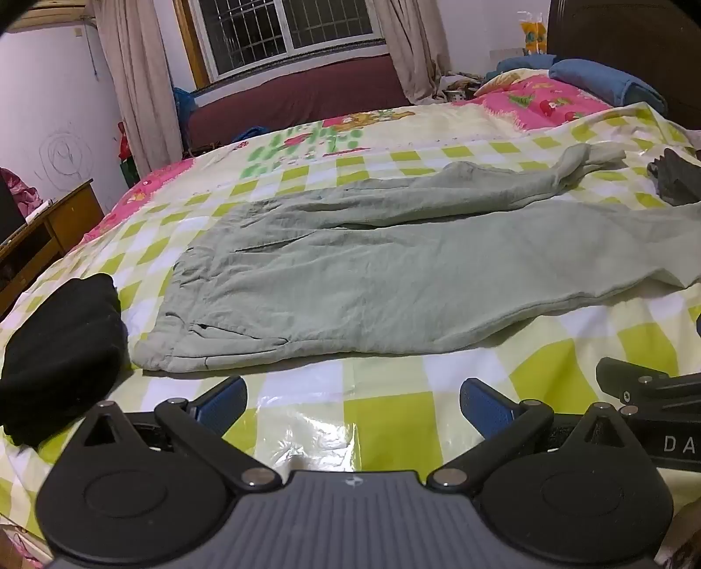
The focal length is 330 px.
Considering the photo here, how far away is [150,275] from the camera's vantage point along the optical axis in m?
0.396

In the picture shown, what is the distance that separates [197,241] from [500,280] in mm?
374

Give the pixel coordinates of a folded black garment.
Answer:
(61, 350)

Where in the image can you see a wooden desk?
[44, 236]

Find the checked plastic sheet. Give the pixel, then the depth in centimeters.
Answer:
(386,420), 18.8 centimeters

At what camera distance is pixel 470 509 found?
5.0cm

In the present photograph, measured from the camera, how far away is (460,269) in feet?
0.939

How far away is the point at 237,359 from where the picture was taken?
0.236 m

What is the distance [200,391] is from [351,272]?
0.556ft

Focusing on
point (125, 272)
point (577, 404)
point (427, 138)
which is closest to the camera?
point (577, 404)

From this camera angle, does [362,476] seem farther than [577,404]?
No

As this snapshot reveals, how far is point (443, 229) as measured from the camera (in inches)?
13.48

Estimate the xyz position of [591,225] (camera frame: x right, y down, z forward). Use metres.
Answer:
(0.274, -0.089, 0.295)

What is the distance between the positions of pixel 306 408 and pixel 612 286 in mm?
254

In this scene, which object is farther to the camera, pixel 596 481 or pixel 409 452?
pixel 409 452

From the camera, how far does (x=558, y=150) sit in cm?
53.9

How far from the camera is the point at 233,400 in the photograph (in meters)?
0.120

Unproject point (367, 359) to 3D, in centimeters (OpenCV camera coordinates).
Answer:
(1.1, 4.0, 22.6)

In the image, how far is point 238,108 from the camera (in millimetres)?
1890

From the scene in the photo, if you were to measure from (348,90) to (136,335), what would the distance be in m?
2.122
